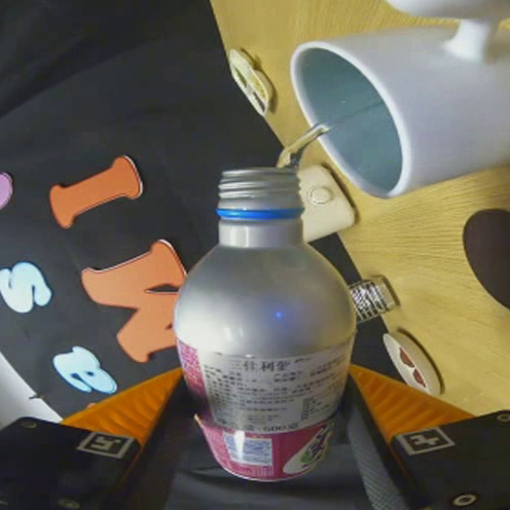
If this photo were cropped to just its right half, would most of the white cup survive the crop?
yes
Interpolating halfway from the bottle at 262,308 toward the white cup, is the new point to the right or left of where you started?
right
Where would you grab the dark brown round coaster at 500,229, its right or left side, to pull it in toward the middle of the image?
left
